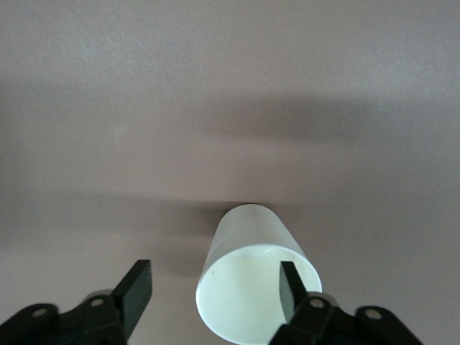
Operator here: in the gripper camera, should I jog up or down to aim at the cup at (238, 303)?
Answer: down
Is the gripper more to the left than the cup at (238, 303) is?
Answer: yep
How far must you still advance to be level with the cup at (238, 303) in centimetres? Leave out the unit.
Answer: 3.5
